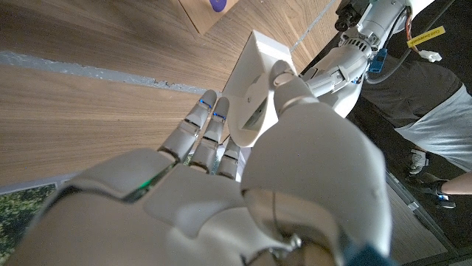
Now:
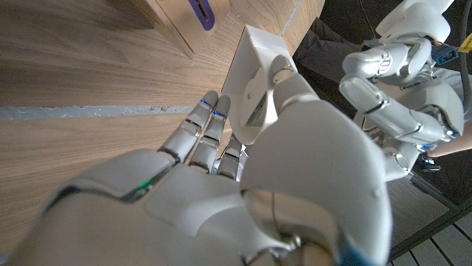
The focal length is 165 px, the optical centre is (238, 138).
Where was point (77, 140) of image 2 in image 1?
[76, 98]
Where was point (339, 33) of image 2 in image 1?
hidden
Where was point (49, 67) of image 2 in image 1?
[51, 19]
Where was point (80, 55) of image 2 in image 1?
[84, 12]
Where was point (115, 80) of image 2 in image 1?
[119, 46]
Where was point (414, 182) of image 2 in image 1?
[416, 215]
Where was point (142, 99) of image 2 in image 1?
[147, 70]
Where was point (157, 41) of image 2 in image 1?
[168, 13]
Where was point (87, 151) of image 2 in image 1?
[86, 110]
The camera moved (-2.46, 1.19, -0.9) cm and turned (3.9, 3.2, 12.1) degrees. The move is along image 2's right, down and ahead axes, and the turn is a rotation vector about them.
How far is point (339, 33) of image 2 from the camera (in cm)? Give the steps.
Match in image 1: hidden, so can't triangulate
Depth by eye ≈ 177.6 cm
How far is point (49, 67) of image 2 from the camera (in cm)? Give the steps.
Match in image 1: (51, 19)
Lens distortion: small, but non-square pixels can throw off triangulation
Depth by eye ≈ 19.1 cm
